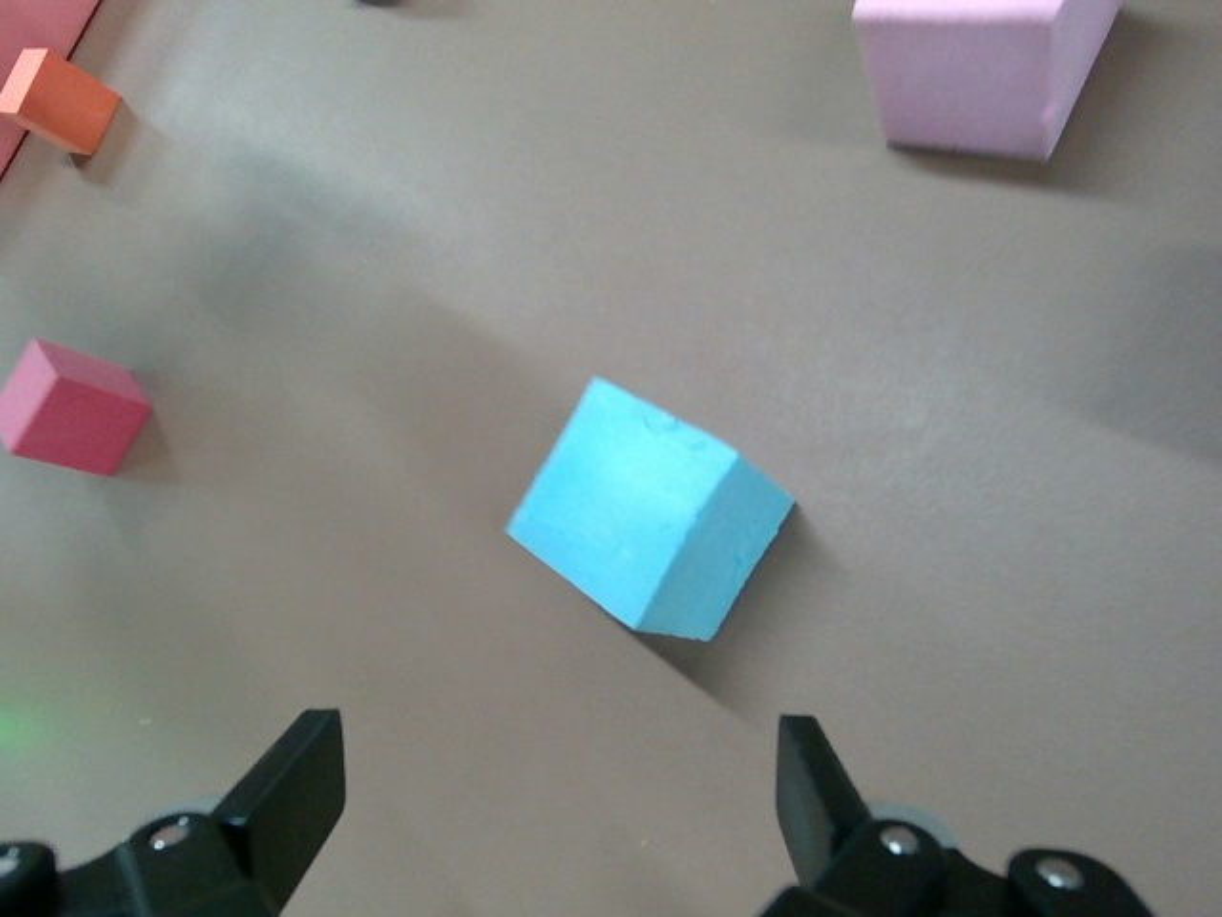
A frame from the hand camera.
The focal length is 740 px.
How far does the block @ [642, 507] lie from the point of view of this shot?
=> 22.8cm
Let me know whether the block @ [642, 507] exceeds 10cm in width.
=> No
